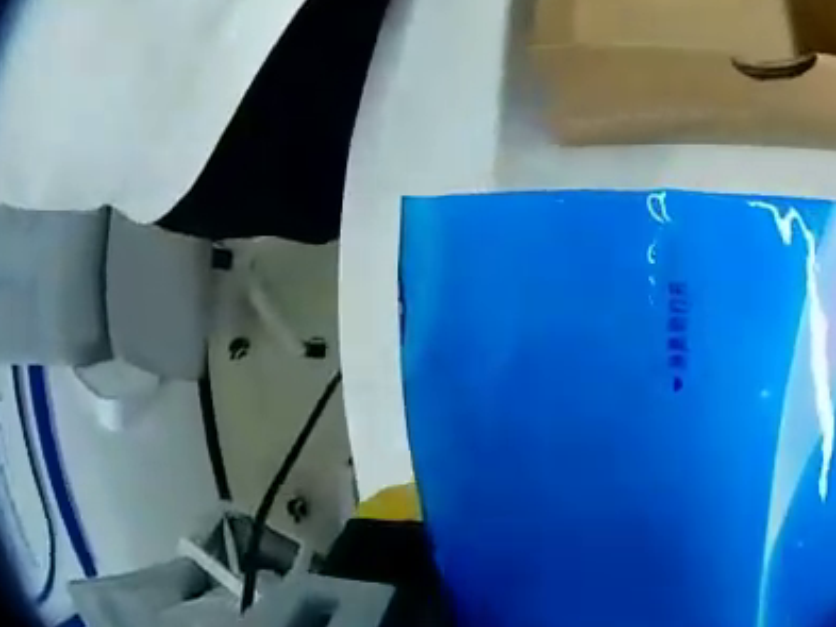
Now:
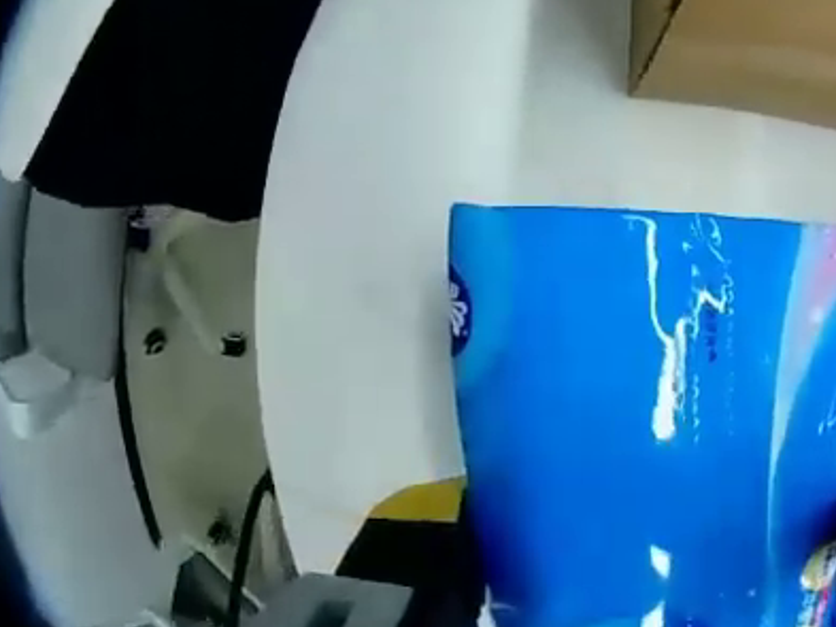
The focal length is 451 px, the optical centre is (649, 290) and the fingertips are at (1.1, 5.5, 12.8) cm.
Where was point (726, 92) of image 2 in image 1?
[646, 134]
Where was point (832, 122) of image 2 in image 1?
[746, 140]
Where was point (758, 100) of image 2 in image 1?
[676, 136]
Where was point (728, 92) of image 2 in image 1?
[648, 134]
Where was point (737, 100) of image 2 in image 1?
[658, 139]
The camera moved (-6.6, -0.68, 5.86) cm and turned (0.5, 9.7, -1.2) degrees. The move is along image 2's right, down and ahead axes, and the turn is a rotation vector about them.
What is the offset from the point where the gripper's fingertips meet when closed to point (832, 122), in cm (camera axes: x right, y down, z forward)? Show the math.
Match in image 1: (746, 140)
Lens distortion: too large to triangulate
Estimated depth ≈ 15.4 cm
Right of the camera ≈ 7.0 cm
Down from the camera ≈ -6.5 cm
From the fingertips = (right, down, depth) − fingertips = (7.0, -6.5, 15.4) − (1.1, 5.5, 12.8) = (5.9, -12.0, 2.6) cm
Would closing now pinch that exact spot? no
